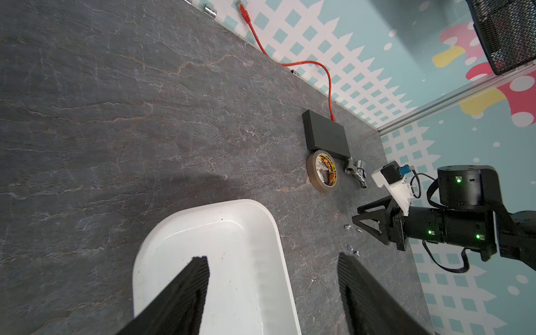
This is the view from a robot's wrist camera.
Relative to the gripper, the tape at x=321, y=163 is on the right.
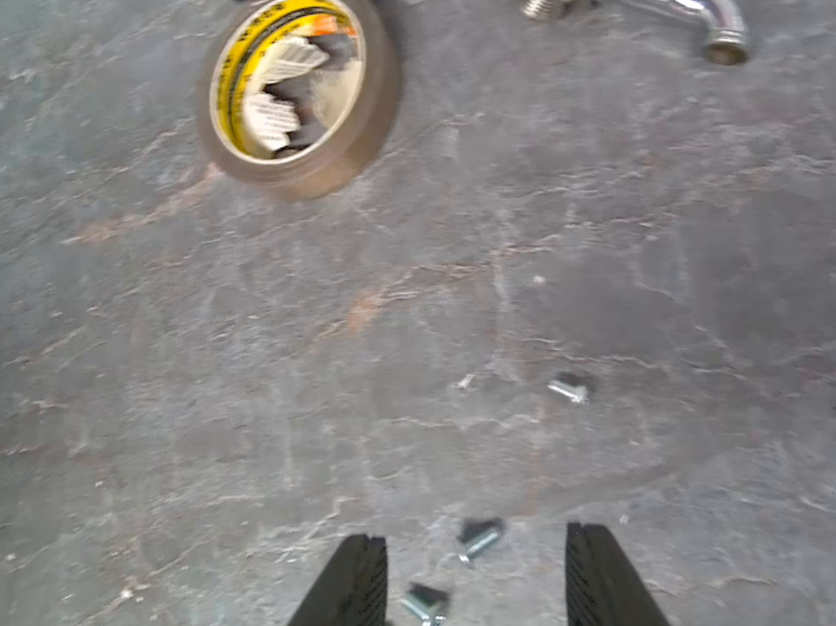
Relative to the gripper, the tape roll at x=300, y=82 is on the left.
